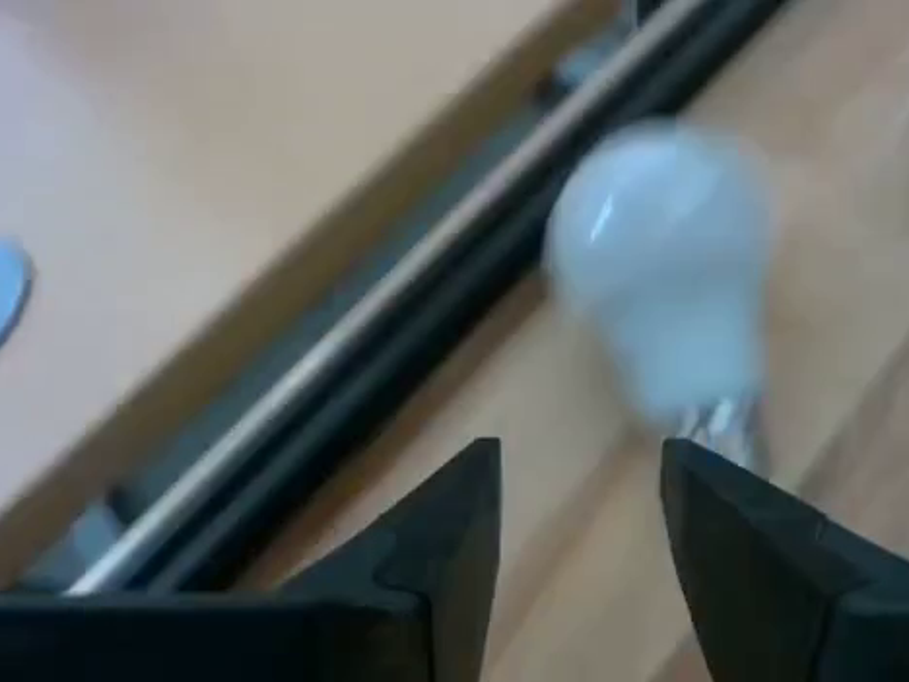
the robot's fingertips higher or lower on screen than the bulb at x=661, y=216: lower
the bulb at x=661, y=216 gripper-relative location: right by 2.2 cm / up by 3.5 cm / forward by 5.6 cm
